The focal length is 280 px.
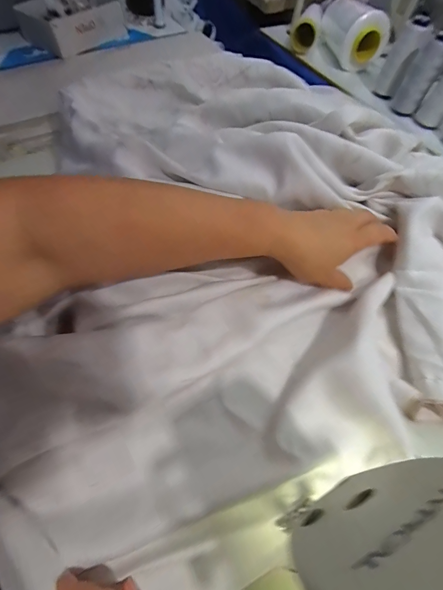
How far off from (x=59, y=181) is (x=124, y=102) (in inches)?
14.35

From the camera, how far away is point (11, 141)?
0.413m

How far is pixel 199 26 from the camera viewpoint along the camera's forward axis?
0.823 meters

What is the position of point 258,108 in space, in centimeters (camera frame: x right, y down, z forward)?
(5.0, -25.6, 39.6)

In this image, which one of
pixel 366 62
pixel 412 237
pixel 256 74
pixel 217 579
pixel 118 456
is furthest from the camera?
pixel 366 62

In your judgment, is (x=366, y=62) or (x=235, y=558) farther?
(x=366, y=62)

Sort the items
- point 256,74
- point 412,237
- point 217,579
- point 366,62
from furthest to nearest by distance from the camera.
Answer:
point 366,62, point 256,74, point 412,237, point 217,579

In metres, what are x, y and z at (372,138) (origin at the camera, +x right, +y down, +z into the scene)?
(0.187, -0.193, 0.359)

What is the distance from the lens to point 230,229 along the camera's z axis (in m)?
0.242

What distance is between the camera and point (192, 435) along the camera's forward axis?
25.2 cm

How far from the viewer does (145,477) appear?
0.762 ft

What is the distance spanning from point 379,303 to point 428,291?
0.052 metres

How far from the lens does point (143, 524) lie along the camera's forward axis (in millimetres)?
207

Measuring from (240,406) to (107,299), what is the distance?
0.537ft

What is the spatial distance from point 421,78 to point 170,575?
754 mm

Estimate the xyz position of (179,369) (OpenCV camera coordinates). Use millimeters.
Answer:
(-39, 68, 253)

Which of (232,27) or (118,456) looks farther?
(232,27)

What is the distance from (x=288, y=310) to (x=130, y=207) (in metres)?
0.181

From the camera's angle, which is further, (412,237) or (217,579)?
(412,237)

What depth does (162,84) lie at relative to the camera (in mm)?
472

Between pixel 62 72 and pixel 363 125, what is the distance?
551mm

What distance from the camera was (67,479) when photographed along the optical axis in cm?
22.7

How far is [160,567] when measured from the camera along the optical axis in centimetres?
20.5
